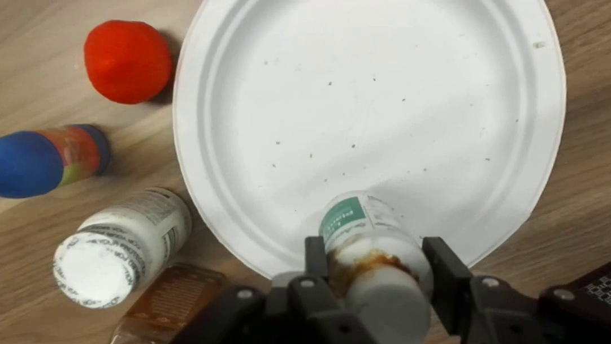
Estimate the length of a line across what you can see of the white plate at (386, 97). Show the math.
Actual size ~ 21.9 cm
Opposite edges: (175, 138), (559, 138)
Apparent size = 559 - 175 = 384 px
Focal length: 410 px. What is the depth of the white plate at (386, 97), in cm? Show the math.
Distance = focal length * actual size / apparent size = 410 * 21.9 / 384 = 23.4 cm
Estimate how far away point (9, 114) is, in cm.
26.4
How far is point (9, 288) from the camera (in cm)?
29.8
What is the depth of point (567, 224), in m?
0.264
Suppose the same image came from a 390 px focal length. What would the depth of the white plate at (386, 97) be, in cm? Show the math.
Distance = focal length * actual size / apparent size = 390 * 21.9 / 384 = 22.2 cm
